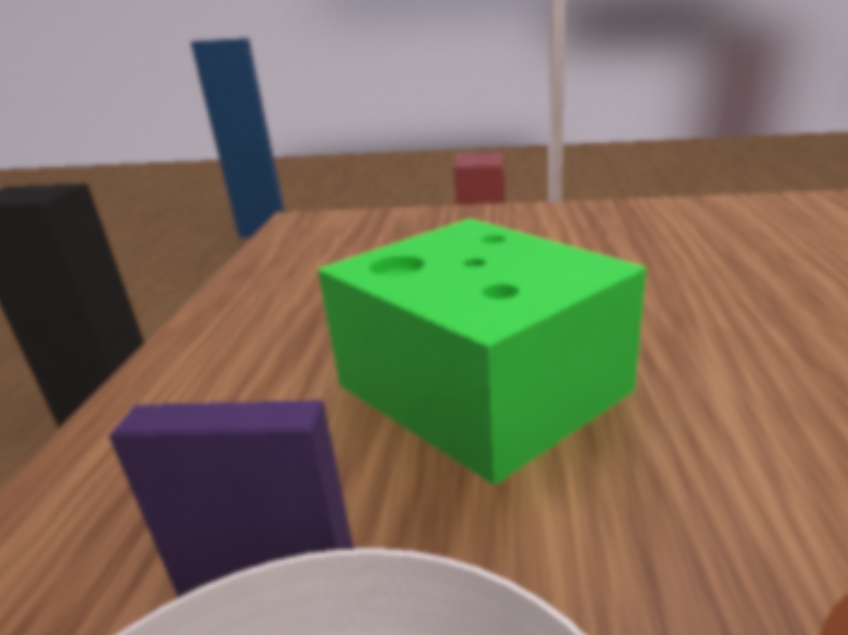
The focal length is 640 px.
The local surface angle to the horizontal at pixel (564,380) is 90°.
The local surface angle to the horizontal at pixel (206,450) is 90°.
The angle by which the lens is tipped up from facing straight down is 65°.
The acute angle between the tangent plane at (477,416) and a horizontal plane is 90°.
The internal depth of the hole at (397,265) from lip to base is 0.6 cm.
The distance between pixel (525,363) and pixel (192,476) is 11.1 cm.
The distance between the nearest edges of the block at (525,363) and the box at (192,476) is 6.2 cm.
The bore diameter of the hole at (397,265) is 2.3 cm.
